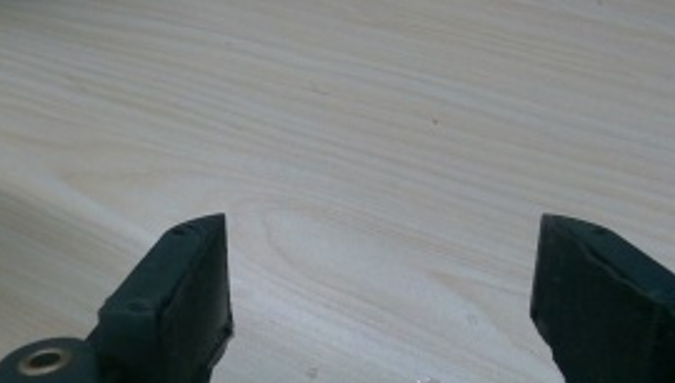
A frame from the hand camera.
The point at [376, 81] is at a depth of 279mm.
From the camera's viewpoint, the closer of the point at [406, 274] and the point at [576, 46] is the point at [406, 274].
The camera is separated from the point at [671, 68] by 297mm.
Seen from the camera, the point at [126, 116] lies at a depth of 254mm.
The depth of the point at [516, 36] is 314mm.
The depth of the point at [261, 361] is 171mm.
